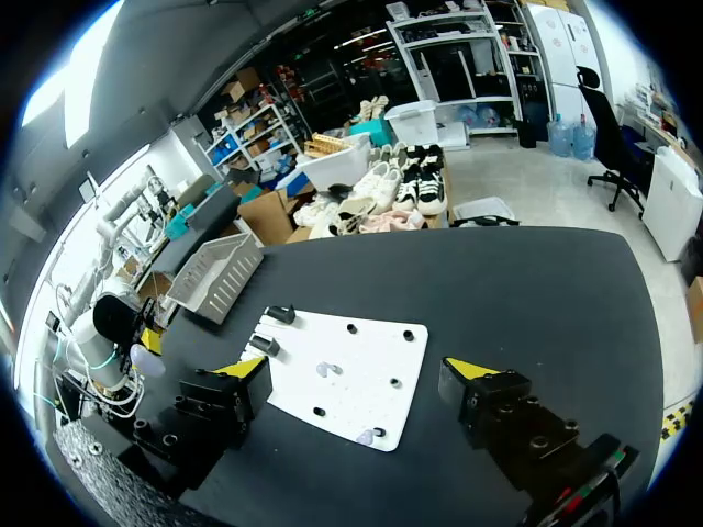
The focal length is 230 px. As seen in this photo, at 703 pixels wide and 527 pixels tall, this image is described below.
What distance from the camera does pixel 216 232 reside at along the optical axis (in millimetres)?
1290

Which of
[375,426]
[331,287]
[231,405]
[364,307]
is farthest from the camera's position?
[331,287]

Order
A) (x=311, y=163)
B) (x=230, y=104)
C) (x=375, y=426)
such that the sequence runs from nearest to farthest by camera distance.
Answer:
(x=375, y=426), (x=311, y=163), (x=230, y=104)

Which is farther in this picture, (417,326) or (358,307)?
(358,307)

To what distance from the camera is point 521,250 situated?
28.8cm

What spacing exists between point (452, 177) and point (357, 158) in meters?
1.26

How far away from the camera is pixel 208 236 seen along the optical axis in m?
1.23

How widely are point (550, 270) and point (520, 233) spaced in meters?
0.09

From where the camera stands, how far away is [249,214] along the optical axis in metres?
1.64

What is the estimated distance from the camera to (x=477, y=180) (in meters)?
1.74

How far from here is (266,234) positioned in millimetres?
1671

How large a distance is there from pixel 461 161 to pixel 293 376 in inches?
98.88

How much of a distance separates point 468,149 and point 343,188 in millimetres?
2152

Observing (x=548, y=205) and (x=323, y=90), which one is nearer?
(x=548, y=205)

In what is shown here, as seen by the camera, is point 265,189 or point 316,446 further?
point 265,189

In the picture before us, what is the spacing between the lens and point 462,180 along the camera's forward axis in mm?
1822

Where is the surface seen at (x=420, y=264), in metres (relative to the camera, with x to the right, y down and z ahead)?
(0.100, -0.018, 0.355)

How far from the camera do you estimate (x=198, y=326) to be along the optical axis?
51.0 cm

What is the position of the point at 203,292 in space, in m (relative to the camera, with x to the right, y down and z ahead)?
(-0.485, 0.054, 0.622)

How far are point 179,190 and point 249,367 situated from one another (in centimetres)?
491.1

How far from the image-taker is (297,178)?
2.11 metres

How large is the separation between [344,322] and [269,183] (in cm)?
353.4

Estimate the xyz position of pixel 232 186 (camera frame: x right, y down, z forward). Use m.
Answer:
(-2.221, -1.609, 3.507)
